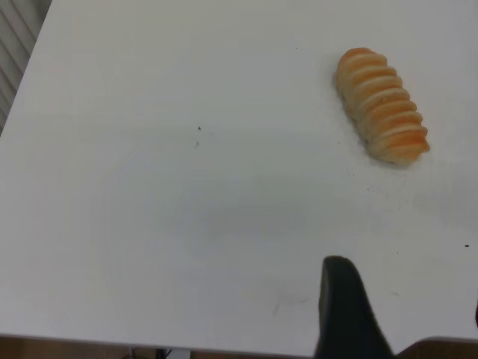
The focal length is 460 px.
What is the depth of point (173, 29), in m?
0.573
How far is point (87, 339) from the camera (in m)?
0.404
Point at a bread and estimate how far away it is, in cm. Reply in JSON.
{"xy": [382, 111], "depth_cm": 46.9}
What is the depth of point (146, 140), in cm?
49.9
